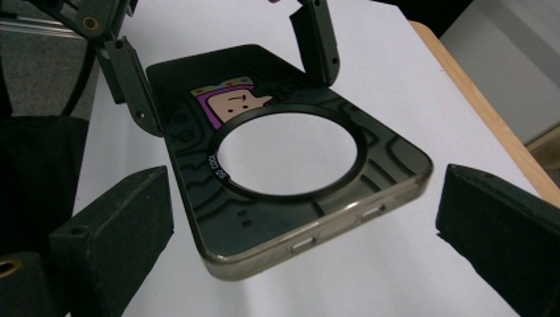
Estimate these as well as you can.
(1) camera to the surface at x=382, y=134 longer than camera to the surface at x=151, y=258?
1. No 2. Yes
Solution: 2. Yes
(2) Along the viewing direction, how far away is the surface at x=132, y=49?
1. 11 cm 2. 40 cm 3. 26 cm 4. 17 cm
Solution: 1. 11 cm
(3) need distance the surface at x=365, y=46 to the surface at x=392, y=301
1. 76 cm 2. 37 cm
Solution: 2. 37 cm
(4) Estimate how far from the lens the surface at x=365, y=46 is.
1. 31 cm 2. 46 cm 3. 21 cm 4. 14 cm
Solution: 2. 46 cm
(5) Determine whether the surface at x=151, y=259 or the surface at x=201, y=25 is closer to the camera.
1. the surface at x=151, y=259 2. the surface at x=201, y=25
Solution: 1. the surface at x=151, y=259
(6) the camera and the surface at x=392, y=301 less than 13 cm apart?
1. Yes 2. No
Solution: 2. No
